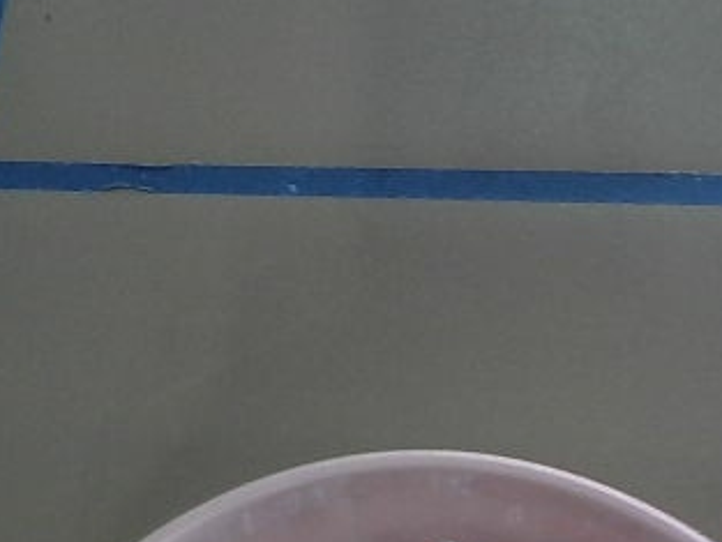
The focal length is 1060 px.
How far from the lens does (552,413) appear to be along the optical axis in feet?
1.036

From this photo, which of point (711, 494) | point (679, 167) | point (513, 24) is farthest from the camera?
point (513, 24)

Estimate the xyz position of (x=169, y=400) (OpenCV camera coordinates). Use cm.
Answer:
(-5.8, 3.9, 33.8)

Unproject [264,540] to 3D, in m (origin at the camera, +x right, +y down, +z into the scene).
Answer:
(-0.022, 0.063, 0.258)

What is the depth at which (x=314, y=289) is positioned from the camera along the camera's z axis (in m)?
0.338

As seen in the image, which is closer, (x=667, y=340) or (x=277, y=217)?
(x=667, y=340)

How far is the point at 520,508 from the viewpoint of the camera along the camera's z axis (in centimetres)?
24.6

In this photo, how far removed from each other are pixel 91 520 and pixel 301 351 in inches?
3.12

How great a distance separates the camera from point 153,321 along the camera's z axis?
1.131ft

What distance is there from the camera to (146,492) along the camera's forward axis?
332 millimetres

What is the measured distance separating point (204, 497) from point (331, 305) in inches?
2.68

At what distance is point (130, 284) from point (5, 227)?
0.159ft

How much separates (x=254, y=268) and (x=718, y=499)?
15.7 centimetres

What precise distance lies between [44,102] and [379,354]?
0.146 meters

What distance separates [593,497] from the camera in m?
0.226

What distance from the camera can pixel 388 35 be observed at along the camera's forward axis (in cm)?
35.5

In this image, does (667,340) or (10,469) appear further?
(10,469)

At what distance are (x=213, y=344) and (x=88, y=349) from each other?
0.040 m

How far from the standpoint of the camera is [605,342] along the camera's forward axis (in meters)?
0.318

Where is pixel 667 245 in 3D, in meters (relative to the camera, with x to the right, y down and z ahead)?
(0.095, -0.008, 0.322)

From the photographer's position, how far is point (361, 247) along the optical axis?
0.339 metres

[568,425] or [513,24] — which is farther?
[513,24]

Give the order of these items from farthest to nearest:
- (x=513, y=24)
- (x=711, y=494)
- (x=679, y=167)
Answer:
(x=513, y=24) > (x=679, y=167) > (x=711, y=494)
